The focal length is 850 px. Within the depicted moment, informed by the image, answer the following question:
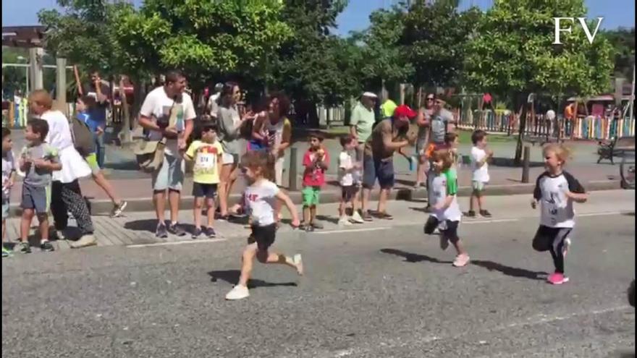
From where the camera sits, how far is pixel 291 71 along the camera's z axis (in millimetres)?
28344

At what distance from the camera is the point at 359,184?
1095 cm

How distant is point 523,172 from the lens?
51.3ft

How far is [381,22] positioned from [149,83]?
13.0 metres

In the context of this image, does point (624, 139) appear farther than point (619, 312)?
Yes

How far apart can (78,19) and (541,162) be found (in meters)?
13.3

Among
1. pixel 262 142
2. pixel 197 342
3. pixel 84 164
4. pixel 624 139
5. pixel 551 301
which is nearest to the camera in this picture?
pixel 197 342

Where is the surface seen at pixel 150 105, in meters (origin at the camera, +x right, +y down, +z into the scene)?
(-1.85, -0.81, 9.40)

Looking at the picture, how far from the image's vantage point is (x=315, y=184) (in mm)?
10266

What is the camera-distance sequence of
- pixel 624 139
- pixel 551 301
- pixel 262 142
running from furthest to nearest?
pixel 624 139, pixel 262 142, pixel 551 301

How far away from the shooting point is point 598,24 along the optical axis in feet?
62.4

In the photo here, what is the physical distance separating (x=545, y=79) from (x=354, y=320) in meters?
13.4

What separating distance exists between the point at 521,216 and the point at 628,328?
240 inches

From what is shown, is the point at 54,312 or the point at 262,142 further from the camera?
the point at 262,142

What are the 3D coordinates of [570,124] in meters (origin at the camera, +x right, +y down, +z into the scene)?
(9.60, -2.07, 32.56)

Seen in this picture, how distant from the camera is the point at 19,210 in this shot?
10.9 metres

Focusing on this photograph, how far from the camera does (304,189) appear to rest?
10.3 metres

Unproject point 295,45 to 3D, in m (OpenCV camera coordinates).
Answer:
(-0.77, -4.50, 28.64)

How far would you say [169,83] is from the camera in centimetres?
930

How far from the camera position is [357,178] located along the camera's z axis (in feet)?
35.8

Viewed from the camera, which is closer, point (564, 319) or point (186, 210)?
point (564, 319)

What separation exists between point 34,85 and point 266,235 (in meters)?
8.68

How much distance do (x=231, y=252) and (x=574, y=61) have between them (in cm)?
1225
